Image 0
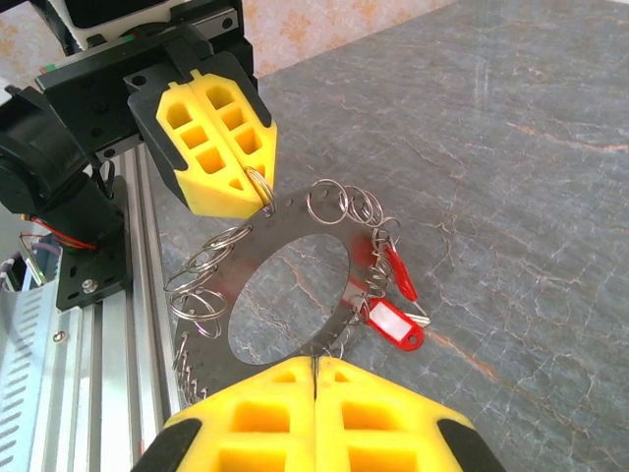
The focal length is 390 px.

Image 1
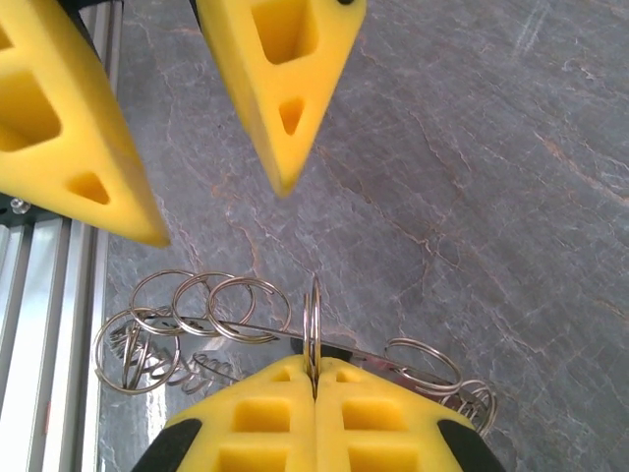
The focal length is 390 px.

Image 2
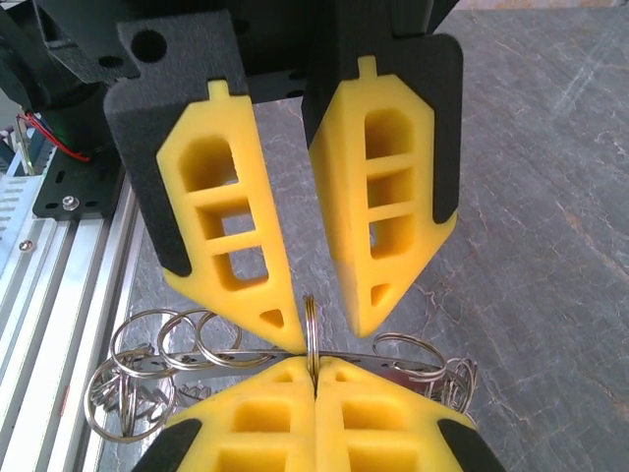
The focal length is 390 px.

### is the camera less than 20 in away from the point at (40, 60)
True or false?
True.

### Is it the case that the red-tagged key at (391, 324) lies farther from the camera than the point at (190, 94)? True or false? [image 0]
True.

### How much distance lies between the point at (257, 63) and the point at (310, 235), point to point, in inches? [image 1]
About 9.4 in.

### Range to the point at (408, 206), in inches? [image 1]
About 12.5 in.

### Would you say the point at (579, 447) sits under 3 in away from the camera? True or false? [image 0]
False.

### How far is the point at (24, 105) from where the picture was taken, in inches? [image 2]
About 12.1 in.

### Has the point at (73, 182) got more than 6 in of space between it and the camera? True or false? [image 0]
True.

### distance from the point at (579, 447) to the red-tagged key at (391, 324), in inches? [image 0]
About 4.6 in.

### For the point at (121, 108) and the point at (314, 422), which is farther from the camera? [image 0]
The point at (121, 108).

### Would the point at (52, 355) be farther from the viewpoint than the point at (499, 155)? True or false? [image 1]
False.

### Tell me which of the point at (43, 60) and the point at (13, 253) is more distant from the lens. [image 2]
The point at (13, 253).

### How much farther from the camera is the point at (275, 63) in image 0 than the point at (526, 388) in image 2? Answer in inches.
16.7 in.

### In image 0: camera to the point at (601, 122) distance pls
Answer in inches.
About 15.0 in.

